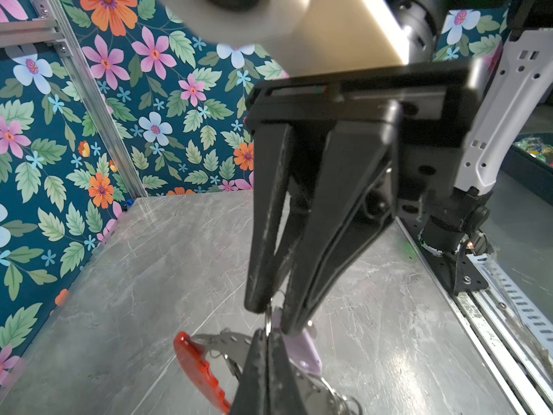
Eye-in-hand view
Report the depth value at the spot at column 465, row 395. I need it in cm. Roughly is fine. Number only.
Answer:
31
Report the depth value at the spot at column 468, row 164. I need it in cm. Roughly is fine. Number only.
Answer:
36
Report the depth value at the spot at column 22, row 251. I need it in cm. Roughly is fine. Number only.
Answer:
40
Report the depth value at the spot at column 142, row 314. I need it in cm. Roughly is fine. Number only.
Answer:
41
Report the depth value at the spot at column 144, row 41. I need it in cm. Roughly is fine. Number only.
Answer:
52
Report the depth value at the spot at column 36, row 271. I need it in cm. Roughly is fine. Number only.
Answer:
42
